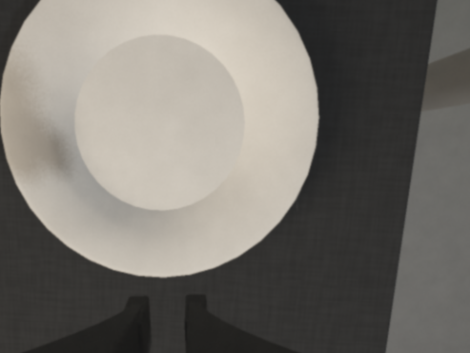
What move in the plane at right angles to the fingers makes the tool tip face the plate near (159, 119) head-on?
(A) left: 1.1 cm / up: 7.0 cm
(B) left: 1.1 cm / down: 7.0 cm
(A) left: 1.1 cm / up: 7.0 cm
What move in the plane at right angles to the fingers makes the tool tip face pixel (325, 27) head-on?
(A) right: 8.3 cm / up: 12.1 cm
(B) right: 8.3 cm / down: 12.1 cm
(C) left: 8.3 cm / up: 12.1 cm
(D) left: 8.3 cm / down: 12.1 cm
(A) right: 8.3 cm / up: 12.1 cm
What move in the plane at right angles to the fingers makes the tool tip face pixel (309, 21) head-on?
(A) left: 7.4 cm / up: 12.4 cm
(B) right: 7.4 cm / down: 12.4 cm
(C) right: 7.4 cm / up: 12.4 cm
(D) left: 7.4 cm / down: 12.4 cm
(C) right: 7.4 cm / up: 12.4 cm
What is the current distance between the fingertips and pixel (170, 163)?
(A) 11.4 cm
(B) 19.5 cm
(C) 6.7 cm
(A) 11.4 cm
